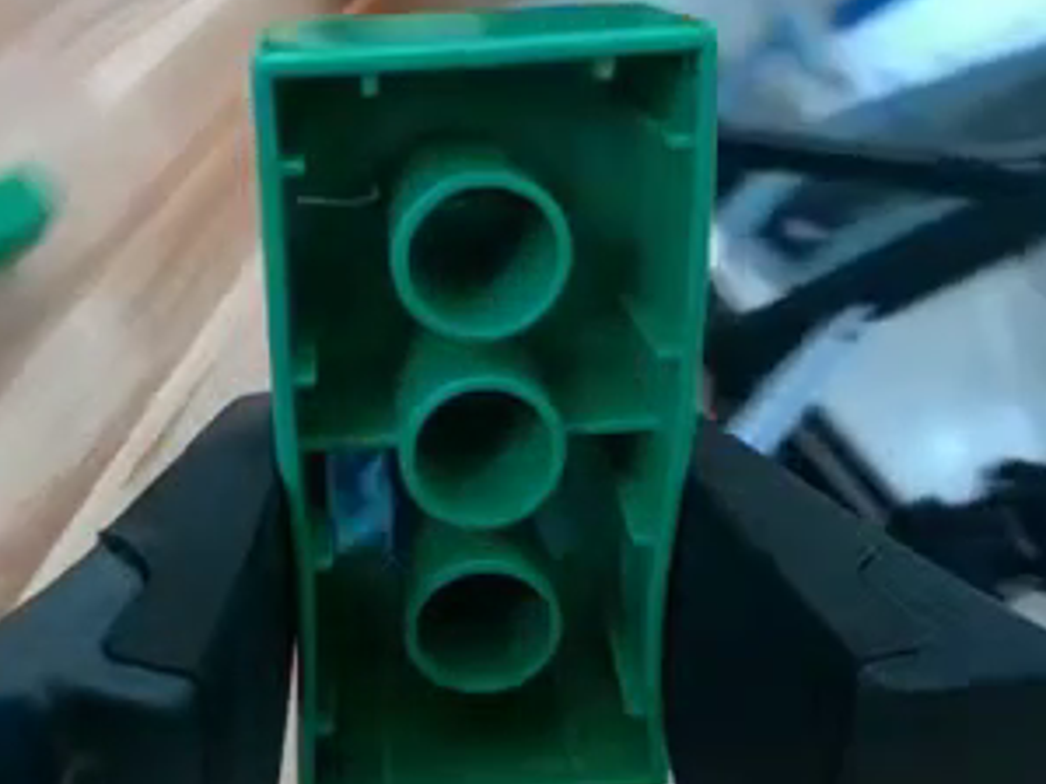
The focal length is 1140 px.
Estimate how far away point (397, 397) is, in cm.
9.0
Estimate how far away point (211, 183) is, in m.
0.509
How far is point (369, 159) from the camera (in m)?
0.088
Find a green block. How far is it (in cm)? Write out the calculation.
Position in the image: (488, 145)
Edge pixels: (276, 415), (696, 394)
Apparent size = √((696 - 276)² + (415 - 394)²) = 421 px
Physical size ≈ 3.1 cm
Depth = focal length × physical size / apparent size = 1140 × 3.1 / 421 = 8.4 cm
